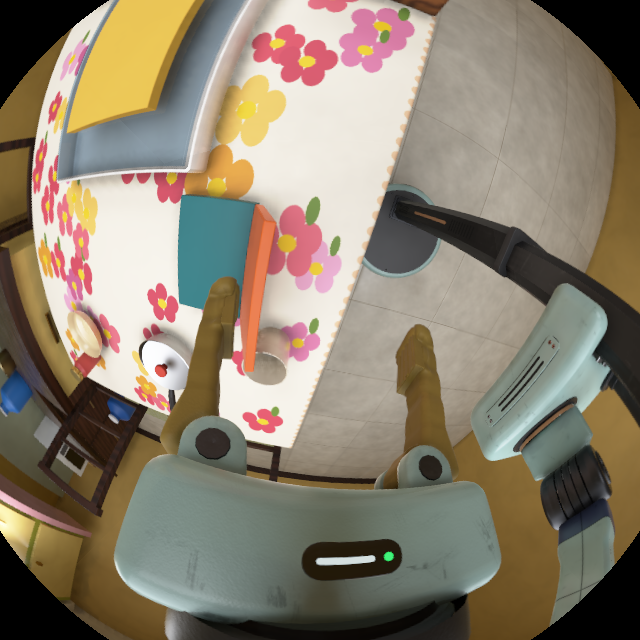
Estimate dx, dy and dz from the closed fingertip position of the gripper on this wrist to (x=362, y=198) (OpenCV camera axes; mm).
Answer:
(68, -201, 206)

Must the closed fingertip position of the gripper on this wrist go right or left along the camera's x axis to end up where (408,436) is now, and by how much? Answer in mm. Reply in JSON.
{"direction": "right", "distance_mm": 34}

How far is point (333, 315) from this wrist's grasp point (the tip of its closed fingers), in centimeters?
32.7

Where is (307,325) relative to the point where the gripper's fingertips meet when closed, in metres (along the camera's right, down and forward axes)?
(-0.028, 0.011, 0.339)

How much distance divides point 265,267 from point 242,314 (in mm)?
154

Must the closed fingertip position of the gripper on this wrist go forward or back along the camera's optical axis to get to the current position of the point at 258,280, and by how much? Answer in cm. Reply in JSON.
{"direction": "forward", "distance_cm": 11.7}

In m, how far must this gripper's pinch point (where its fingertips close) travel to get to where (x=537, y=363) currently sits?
0.236

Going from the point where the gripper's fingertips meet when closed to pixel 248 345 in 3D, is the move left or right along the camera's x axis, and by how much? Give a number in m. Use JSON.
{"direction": "left", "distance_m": 0.099}

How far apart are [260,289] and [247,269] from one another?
0.092 metres

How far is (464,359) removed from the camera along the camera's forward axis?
152.3cm

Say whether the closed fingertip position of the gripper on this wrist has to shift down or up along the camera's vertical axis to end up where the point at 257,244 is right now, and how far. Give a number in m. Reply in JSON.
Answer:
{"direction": "up", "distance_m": 0.086}

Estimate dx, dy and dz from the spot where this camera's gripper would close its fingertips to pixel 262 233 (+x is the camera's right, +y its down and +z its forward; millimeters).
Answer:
(-62, -90, 87)

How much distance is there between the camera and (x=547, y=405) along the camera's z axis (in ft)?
0.483

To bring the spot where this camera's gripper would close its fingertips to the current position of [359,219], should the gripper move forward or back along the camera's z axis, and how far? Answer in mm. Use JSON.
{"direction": "forward", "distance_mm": 225}

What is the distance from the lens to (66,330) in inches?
20.09

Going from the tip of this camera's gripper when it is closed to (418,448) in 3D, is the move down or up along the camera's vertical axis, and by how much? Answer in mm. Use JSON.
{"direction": "down", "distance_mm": 41}

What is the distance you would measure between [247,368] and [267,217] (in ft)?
0.696

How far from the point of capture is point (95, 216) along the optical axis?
323 mm

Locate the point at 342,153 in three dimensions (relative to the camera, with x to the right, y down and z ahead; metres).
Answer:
(0.036, -0.266, 0.301)

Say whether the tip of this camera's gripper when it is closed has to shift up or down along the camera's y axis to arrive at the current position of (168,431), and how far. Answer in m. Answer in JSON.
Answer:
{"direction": "down", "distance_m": 0.030}
